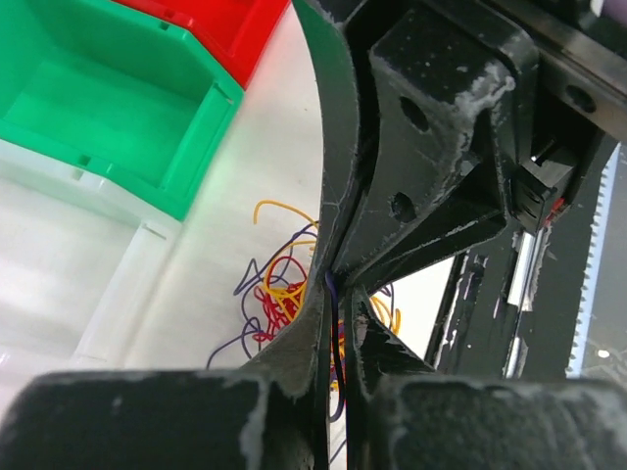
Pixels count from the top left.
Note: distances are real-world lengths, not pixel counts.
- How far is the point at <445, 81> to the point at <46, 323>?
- approximately 13.5 inches
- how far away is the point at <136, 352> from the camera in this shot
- approximately 12.6 inches
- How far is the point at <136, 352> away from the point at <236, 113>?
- approximately 8.3 inches
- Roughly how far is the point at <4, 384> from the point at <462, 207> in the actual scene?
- approximately 13.2 inches
